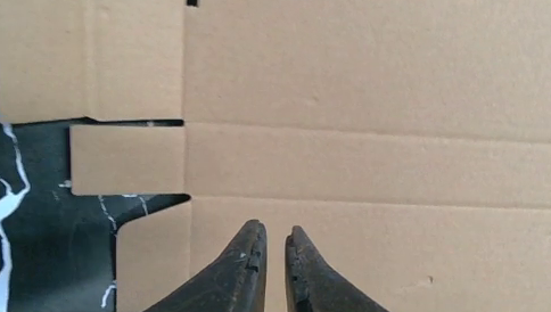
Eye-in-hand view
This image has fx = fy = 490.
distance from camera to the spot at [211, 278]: 9.9 centimetres
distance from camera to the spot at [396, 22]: 18.1 centimetres
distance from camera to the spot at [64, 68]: 17.3 centimetres
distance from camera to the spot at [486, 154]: 19.7 centimetres
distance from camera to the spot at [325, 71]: 18.4 centimetres
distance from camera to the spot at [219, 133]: 18.9 centimetres
